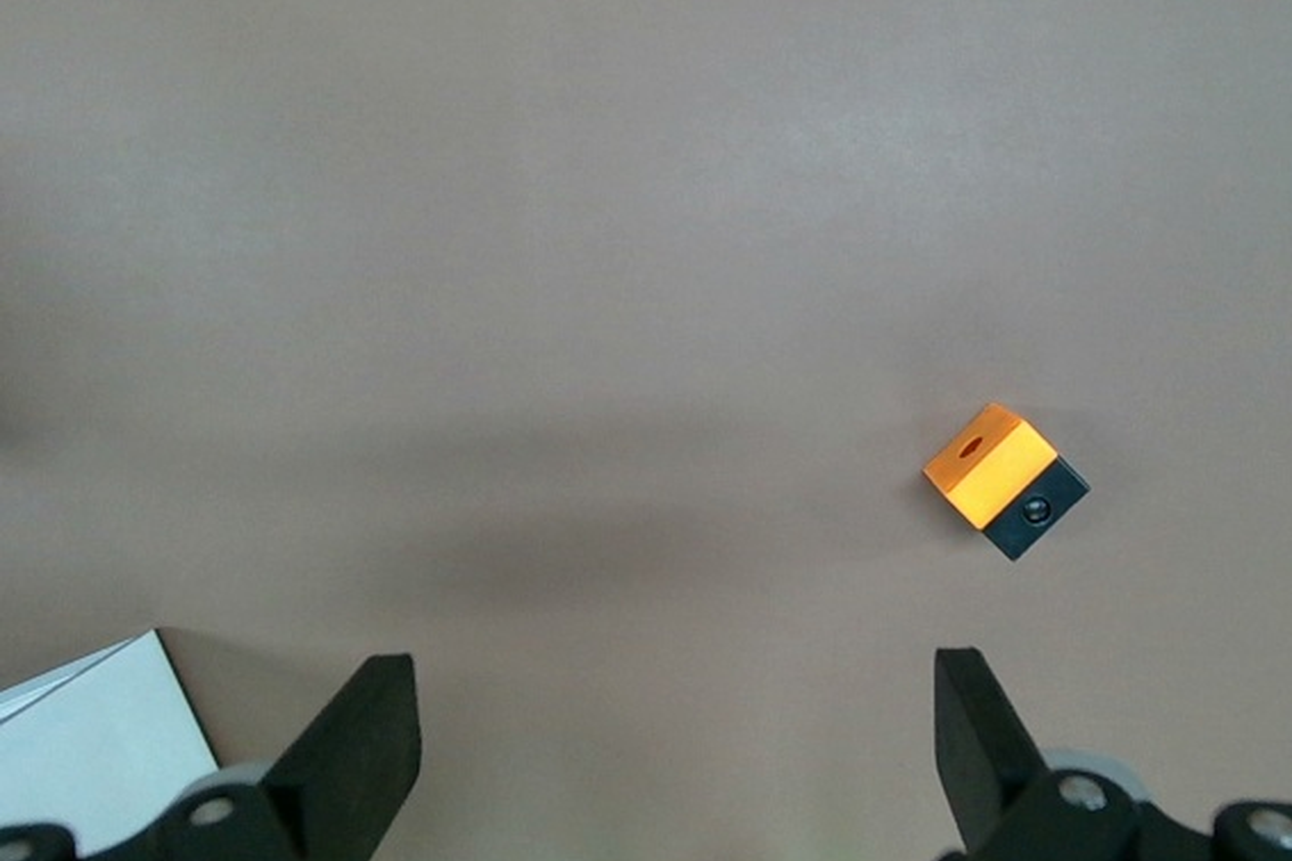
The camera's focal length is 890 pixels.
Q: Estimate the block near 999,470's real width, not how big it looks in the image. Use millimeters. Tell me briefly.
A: The block near 999,470 has a width of 88 mm.
